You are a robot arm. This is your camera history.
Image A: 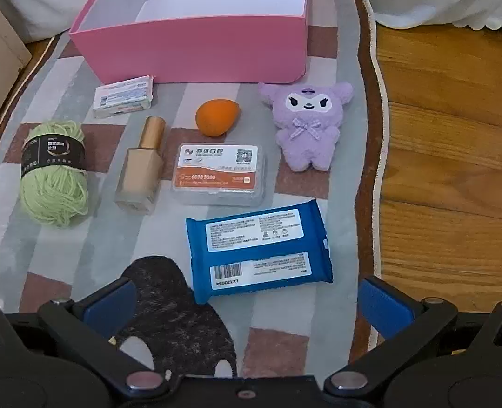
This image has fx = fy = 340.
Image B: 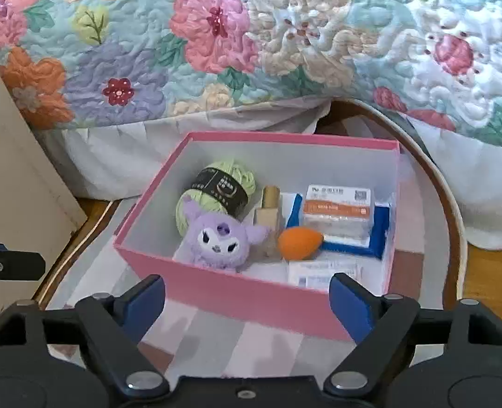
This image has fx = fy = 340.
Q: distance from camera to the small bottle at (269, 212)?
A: ~43.5 centimeters
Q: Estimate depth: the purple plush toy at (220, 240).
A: ~38.9 centimeters
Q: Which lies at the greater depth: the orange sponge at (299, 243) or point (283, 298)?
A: the orange sponge at (299, 243)
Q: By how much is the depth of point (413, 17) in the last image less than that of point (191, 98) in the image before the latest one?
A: 16.9 centimeters
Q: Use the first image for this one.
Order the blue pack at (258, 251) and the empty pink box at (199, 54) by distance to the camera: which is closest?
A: the blue pack
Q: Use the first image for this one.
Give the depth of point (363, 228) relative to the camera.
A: ~32.8 centimeters
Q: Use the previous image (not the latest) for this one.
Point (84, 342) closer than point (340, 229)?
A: yes
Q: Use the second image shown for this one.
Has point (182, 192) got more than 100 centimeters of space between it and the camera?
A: no
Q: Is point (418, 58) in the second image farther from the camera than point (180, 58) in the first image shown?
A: no
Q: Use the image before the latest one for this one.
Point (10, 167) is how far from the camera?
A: ~41.4 centimeters
